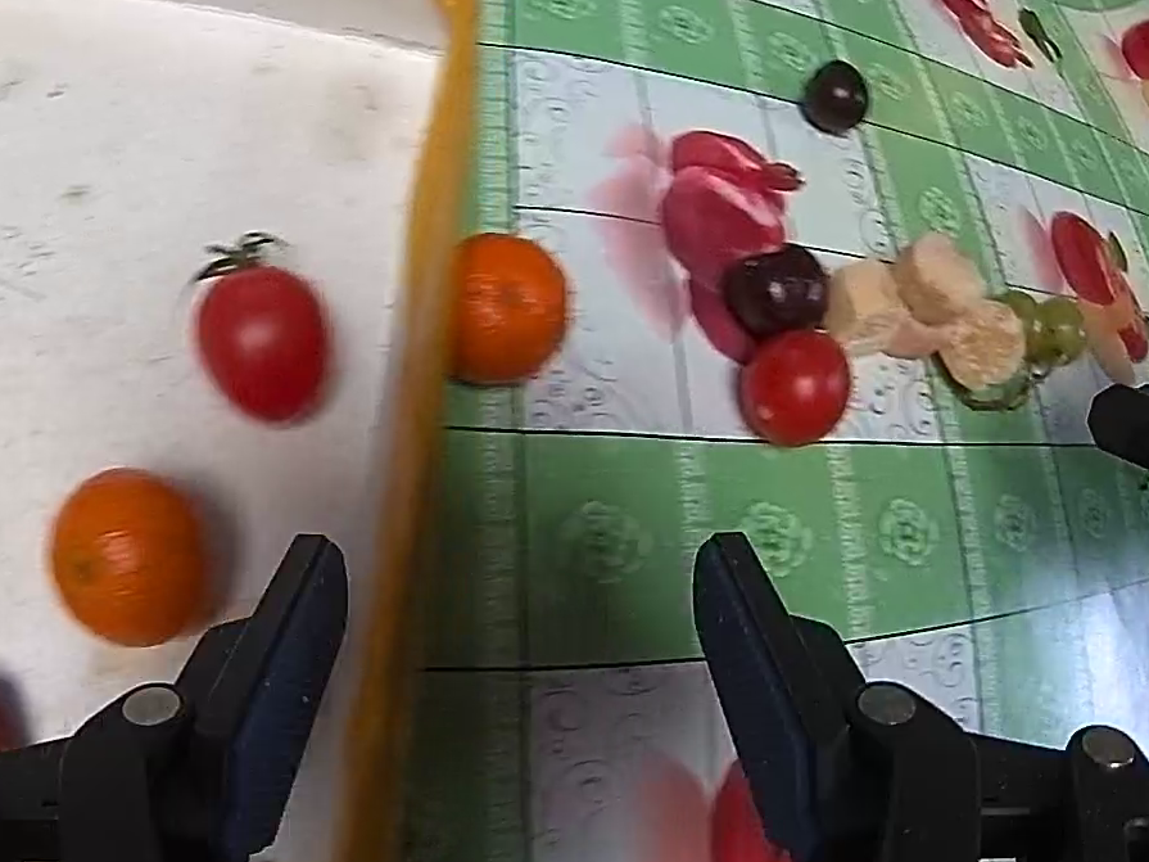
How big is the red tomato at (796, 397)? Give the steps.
Real size ≈ 2.9 cm
Edge pixels: (784, 334), (806, 442)
Size in pixels = √((806 − 784)² + (442 − 334)²) = 110 px
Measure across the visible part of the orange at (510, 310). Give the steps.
Real size ≈ 3.4 cm
Edge pixels: (509, 381), (513, 236)
Size in pixels = √((513 − 509)² + (381 − 236)²) = 145 px
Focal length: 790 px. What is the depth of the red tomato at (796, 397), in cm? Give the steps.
Distance from the camera = focal length × real size ÷ size in pixels = 790 × 2.9 ÷ 110 = 20.8 cm
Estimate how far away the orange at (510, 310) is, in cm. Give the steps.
Distance from the camera = focal length × real size ÷ size in pixels = 790 × 3.4 ÷ 145 = 18.5 cm
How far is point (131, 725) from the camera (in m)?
0.069
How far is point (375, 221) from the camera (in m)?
0.208
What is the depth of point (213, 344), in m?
0.159
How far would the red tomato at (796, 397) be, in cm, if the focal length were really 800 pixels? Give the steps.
Distance from the camera = focal length × real size ÷ size in pixels = 800 × 2.9 ÷ 110 = 21.1 cm
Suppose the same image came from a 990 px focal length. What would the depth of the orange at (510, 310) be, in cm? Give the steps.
Distance from the camera = focal length × real size ÷ size in pixels = 990 × 3.4 ÷ 145 = 23.2 cm
